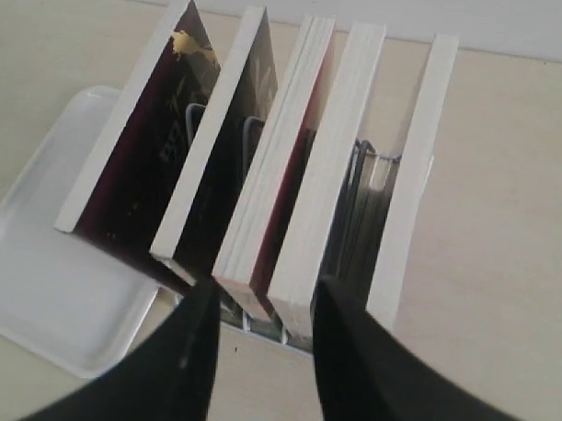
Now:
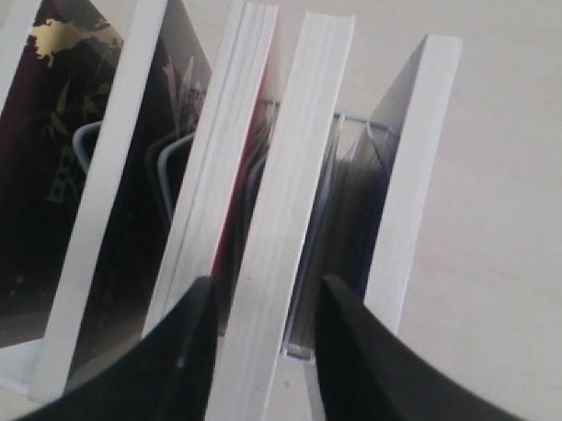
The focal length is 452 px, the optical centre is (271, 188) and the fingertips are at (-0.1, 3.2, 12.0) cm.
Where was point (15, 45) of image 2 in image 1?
[161, 40]
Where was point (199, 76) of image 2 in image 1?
[271, 84]
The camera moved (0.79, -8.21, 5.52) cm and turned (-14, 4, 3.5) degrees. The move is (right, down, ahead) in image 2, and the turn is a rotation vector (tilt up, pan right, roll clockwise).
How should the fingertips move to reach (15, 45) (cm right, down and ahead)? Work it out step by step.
Same point in image 1: (161, 40)
Lens distortion: small
Without the rotation = (161, 40) rotated by (14, -4, -3.5) degrees = (97, -91)
Parallax in y = -91 - 45 = -136 px
Pixels from centre = -91 - 188 = -279 px
Depth = (focal length * move down - pixels from centre * move ahead) / parallax = (452 * (-8.21) - (-279) * 5.52) / (-136) = (-3710.92 - (-1540.08)) / (-136) = -2170.84 / (-136) = 16.0 cm
Right of the camera = (x - centre x) * depth / focal length = (15 - 271) * 16.0 / 452 = -9.1 cm
Down from the camera = (y - centre y) * depth / focal length = (45 - 188) * 16.0 / 452 = -5.1 cm
Offset = (right, down, depth) - fingertips = (-9.1, -5.1, 16.0) - (-0.1, 3.2, 12.0) = (-9.0, -8.3, 4.0) cm
Would closing now pinch that exact spot? no
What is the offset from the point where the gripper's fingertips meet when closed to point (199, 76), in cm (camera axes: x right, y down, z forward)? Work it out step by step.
Same point in image 1: (271, 84)
Lens distortion: small
Without the rotation = (271, 84) rotated by (14, -4, -3.5) degrees = (227, -41)
Parallax in y = -41 - 76 = -117 px
Pixels from centre = -41 - 188 = -229 px
Depth = (focal length * move down - pixels from centre * move ahead) / parallax = (452 * (-8.21) - (-229) * 5.52) / (-117) = (-3710.92 - (-1264.08)) / (-117) = -2446.84 / (-117) = 20.9 cm
Right of the camera = (x - centre x) * depth / focal length = (199 - 271) * 20.9 / 452 = -3.3 cm
Down from the camera = (y - centre y) * depth / focal length = (76 - 188) * 20.9 / 452 = -5.2 cm
Offset = (right, down, depth) - fingertips = (-3.3, -5.2, 20.9) - (-0.1, 3.2, 12.0) = (-3.2, -8.4, 8.9) cm
Would closing now pinch that exact spot? no
